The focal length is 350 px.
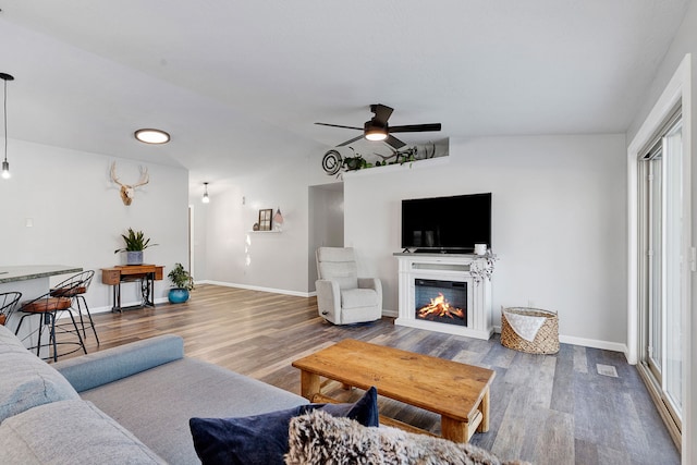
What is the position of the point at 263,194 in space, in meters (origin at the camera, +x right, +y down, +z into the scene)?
(-1.88, -0.84, 7.70)

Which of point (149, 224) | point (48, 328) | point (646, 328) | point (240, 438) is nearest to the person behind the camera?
point (240, 438)

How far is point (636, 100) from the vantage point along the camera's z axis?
9.21 feet

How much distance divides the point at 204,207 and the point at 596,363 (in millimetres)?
8485

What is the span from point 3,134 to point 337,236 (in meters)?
5.47

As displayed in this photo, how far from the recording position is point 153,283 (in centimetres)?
587

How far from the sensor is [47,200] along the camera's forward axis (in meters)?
5.00

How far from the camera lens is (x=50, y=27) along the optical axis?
255 cm

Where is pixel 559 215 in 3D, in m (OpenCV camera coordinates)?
(2.39, -0.20, 3.98)

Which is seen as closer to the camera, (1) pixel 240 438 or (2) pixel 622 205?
(1) pixel 240 438

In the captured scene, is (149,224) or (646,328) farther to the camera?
(149,224)

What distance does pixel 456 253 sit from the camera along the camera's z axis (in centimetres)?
457

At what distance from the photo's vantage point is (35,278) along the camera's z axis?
9.45ft

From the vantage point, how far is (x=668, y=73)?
2094mm

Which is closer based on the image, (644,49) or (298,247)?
(644,49)

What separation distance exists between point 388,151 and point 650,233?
12.2ft

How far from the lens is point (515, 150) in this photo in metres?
4.23

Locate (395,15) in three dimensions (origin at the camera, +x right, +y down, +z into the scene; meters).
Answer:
(0.27, -1.23, 1.99)

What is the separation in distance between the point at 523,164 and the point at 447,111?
52.7 inches

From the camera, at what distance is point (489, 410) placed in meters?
2.38

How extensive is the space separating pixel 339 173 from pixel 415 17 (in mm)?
4504

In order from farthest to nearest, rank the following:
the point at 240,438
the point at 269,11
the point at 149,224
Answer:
the point at 149,224, the point at 269,11, the point at 240,438

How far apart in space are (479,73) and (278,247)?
18.4 feet
